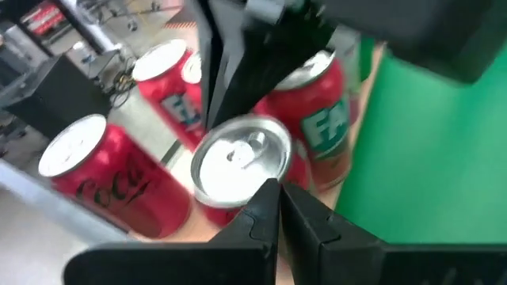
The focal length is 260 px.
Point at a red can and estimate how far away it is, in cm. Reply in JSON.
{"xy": [99, 169], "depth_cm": 18.0}
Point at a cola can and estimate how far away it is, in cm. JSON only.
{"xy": [247, 153], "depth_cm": 12.4}
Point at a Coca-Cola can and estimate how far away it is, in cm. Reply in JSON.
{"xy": [191, 72], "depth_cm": 20.0}
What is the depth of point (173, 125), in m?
0.258
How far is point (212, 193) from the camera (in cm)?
11.8
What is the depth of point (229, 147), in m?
0.130
